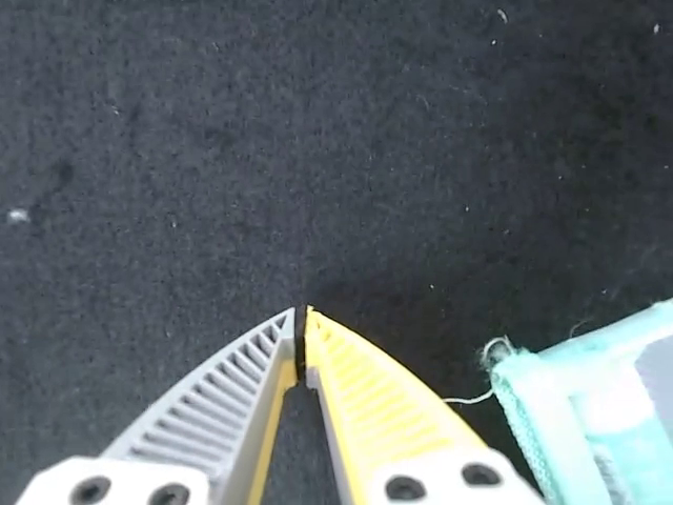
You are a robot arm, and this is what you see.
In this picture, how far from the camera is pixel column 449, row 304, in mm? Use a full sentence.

Pixel column 449, row 304 is at a depth of 134 millimeters.

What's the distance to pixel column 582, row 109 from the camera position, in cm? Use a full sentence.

In this image, the depth of pixel column 582, row 109 is roughly 13.7 centimeters.

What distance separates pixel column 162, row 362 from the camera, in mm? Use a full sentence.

From where the picture was taken, pixel column 162, row 362 is about 136 millimeters away.

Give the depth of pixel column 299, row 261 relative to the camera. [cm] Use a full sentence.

The depth of pixel column 299, row 261 is 13.7 centimeters.

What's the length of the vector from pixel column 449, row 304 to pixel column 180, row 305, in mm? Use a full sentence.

The actual distance between pixel column 449, row 304 and pixel column 180, row 305 is close to 76 millimeters.

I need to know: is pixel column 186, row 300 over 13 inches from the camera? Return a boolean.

false

